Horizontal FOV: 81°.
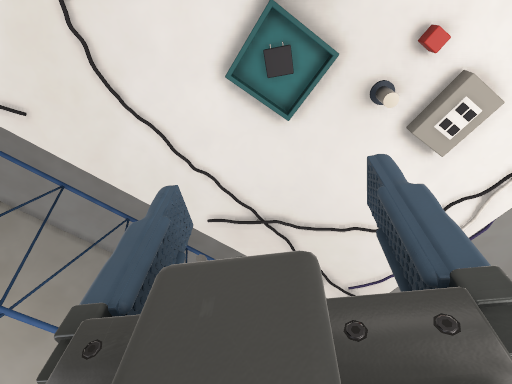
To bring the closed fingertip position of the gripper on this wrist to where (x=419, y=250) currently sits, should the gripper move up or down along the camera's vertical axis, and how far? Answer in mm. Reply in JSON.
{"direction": "down", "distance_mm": 17}

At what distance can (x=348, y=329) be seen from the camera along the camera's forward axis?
6.3 cm

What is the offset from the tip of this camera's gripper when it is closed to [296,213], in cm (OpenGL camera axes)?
(8.0, -4.6, -50.2)

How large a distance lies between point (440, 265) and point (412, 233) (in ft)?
0.047

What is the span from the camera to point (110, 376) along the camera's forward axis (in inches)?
2.56

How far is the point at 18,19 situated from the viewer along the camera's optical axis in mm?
484

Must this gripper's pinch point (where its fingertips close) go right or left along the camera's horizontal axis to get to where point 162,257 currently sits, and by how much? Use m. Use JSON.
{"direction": "left", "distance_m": 0.049}

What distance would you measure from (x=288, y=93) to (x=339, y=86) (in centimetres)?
8.7

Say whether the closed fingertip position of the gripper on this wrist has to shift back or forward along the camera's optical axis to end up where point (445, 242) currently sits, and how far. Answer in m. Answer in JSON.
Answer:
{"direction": "back", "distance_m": 0.069}

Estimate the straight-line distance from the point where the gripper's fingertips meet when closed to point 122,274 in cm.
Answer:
8.1

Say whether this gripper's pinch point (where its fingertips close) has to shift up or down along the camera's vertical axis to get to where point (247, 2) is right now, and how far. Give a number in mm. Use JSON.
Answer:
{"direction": "up", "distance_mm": 287}

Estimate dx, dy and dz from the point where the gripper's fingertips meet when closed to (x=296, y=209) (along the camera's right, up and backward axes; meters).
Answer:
(0.079, -0.037, -0.496)

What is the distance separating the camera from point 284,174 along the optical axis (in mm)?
610

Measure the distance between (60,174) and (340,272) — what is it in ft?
4.752

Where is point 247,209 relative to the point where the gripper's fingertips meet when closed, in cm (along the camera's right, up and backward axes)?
(-2.7, -3.8, -50.3)

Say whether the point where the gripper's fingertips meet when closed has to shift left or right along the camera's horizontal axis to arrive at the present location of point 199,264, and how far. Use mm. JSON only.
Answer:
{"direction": "left", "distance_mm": 19}

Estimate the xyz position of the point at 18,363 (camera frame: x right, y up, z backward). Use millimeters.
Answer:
(-950, -686, -1207)

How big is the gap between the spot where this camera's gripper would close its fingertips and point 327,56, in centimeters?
40.4

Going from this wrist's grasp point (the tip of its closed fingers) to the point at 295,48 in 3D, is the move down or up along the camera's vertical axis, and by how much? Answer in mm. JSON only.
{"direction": "up", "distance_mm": 228}

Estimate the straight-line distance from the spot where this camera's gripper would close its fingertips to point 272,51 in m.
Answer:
0.389
